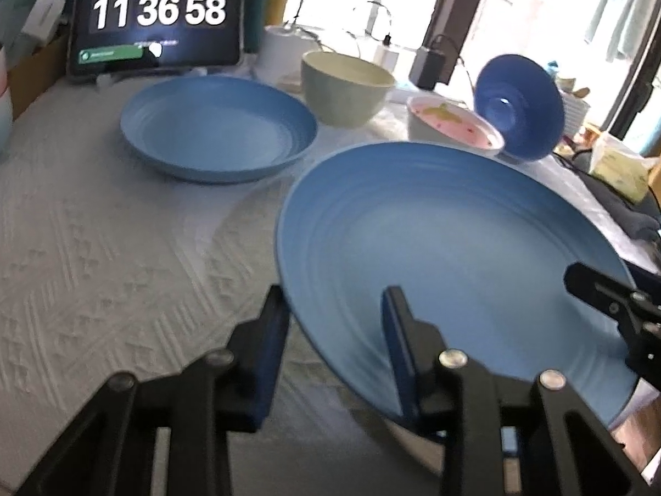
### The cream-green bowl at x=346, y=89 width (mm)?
Around 96 mm

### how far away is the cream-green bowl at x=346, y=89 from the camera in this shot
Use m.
Around 0.340 m

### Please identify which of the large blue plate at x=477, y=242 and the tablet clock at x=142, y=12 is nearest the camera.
The large blue plate

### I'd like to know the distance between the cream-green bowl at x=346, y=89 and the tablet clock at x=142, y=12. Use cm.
Around 29.8 cm

